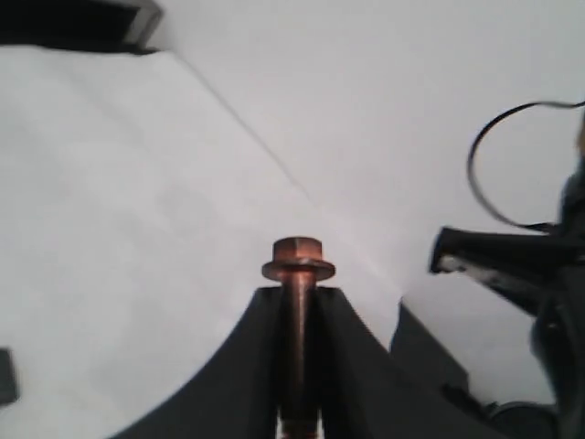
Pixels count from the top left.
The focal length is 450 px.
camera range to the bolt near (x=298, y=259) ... 4 in
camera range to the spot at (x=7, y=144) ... 16 in
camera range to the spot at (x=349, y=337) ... 3 in
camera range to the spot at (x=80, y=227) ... 16 in
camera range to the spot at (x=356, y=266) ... 27 in
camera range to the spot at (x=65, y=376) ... 12 in
